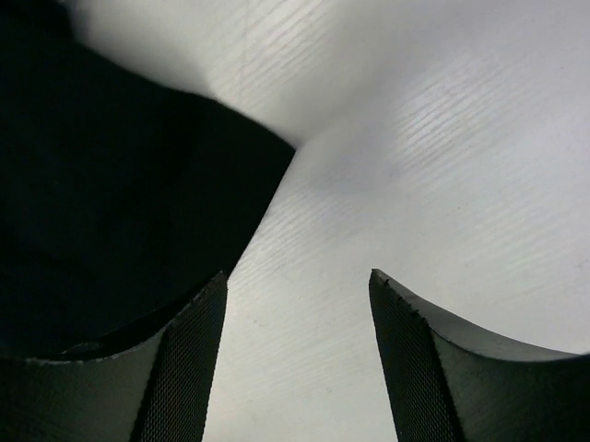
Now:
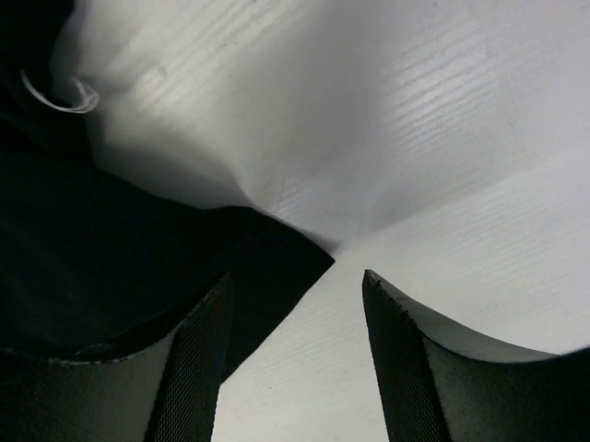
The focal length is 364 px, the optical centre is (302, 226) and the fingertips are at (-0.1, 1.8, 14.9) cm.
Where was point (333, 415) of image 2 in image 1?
[322, 358]
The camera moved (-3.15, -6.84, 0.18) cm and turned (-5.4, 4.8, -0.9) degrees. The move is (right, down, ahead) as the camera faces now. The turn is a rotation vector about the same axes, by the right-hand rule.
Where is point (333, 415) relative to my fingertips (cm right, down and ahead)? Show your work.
Same point in image 1: (322, 358)
Lens distortion: small
Without the rotation = (322, 358) rotated by (5.4, -4.8, 0.9) degrees = (290, 320)
Disparity in y = 320 - 415 = -95 px
Pixels from centre = 320 - 226 = 94 px
Depth = (focal length * move down - pixels from centre * move ahead) / disparity = (364 * (-6.84) - 94 * 0.18) / (-95) = (-2489.76 - 16.92) / (-95) = -2506.68 / (-95) = 26.4 cm
Right of the camera ~ 2.3 cm
Down from the camera ~ 13.9 cm
From the fingertips = (right, down, depth) - fingertips = (2.3, 13.9, 26.4) - (-0.1, 1.8, 14.9) = (2.4, 12.1, 11.5) cm
Between the fingers? no
